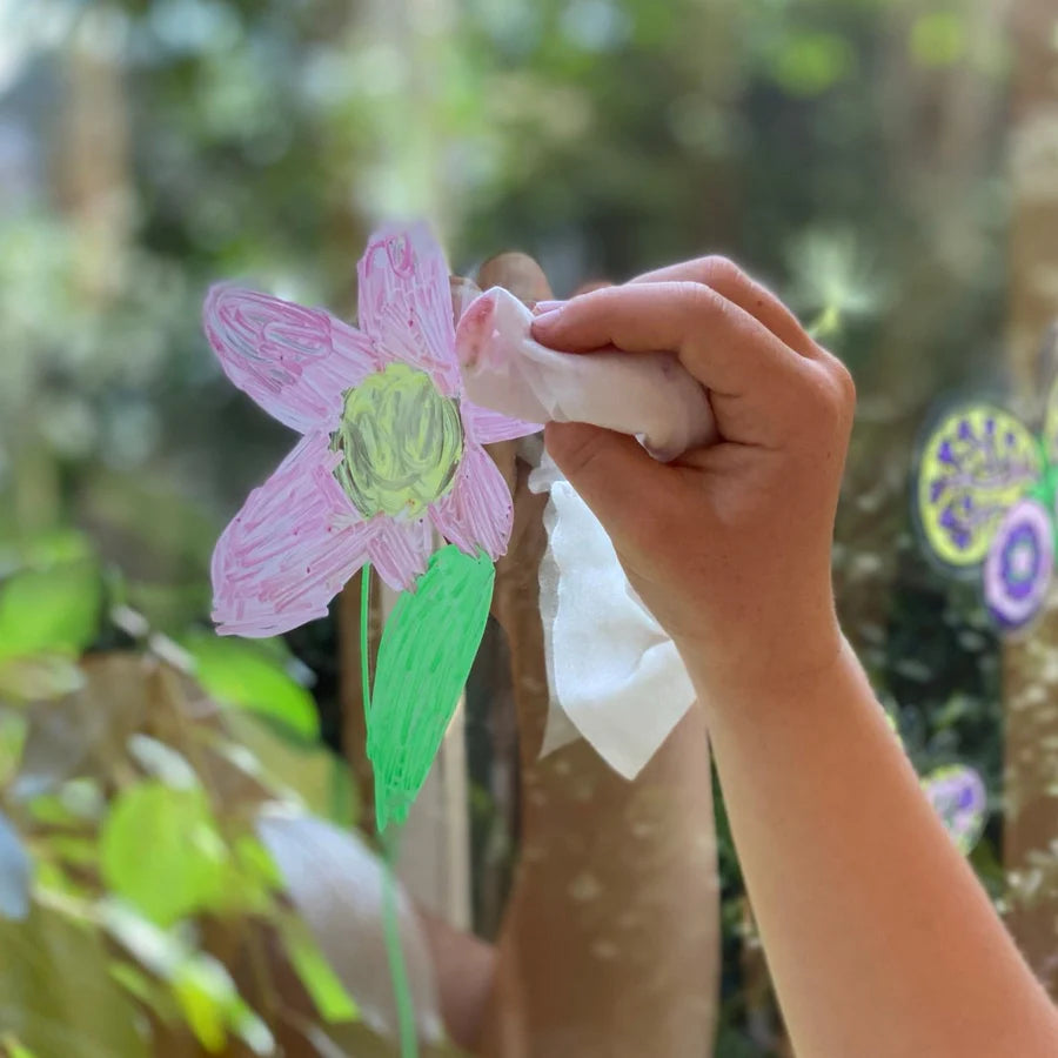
Please report the distance between the lens and the window art flower at (x=355, y=440). Reply in plain English. The window art flower at (x=355, y=440) lies at roughly 41.0 centimeters from the camera.
Can you estimate how far the crumpled tissue at (x=580, y=553) is from the window art flower at (x=355, y=440)? Reply in plain English. Measured in 3D, the distance from the window art flower at (x=355, y=440) to the crumpled tissue at (x=580, y=553) is 5.8 centimeters.
What's the depth to the crumpled tissue at (x=580, y=553)? Reply in plain English. The camera's distance to the crumpled tissue at (x=580, y=553) comes out to 41.9 centimeters.
What's the distance to the white tissue at (x=602, y=641) from the camera position? Reply in plain English. The depth of the white tissue at (x=602, y=641) is 42.6 centimeters.
Measure how far the point at (x=614, y=687) and the white tissue at (x=602, y=641) are from each other. Reply in plain English. Measured point to point, the point at (x=614, y=687) and the white tissue at (x=602, y=641) are 1.2 centimeters apart.
